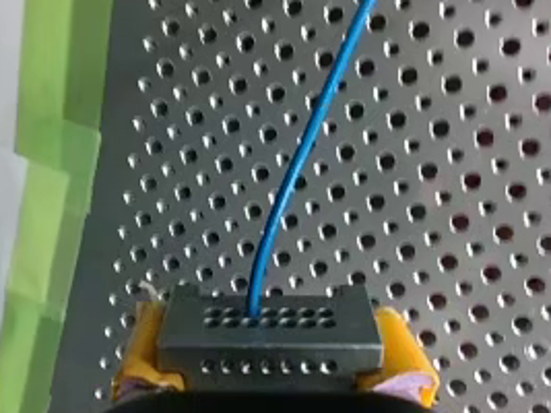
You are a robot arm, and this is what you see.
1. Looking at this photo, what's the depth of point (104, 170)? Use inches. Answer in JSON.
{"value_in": 13.4}
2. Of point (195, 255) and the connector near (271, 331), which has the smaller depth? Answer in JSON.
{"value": "connector near (271, 331)"}
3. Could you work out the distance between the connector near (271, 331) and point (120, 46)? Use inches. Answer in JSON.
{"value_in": 9.8}
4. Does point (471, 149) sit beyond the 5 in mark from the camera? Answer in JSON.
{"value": true}
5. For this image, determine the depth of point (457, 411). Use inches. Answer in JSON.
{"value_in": 12.4}
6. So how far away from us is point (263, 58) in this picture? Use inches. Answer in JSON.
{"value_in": 12.2}
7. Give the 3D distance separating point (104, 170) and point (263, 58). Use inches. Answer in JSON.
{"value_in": 4.2}
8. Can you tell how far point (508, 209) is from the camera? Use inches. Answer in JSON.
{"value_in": 11.5}
